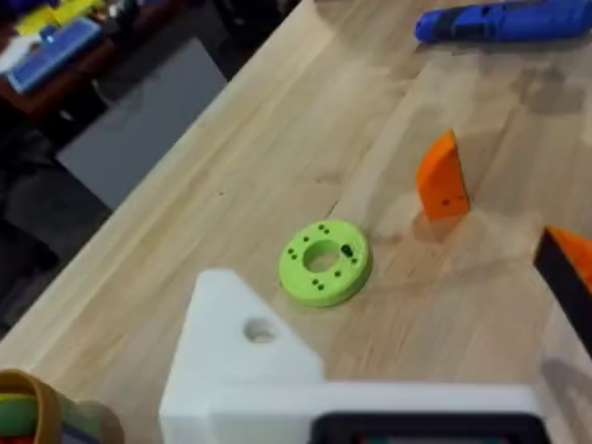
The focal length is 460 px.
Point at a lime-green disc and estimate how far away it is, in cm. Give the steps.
Location: (333, 239)
Endpoints: (282, 285), (367, 242)
Apparent span = sqrt((367 - 282)^2 + (285 - 242)^2) = 95 px
True span: about 8.8 cm
Distance from the camera = focal length * true span / apparent span = 460 * 8.8 / 95 = 42.6 cm
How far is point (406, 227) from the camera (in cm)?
44.6
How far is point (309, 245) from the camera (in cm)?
45.0
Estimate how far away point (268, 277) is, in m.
0.470
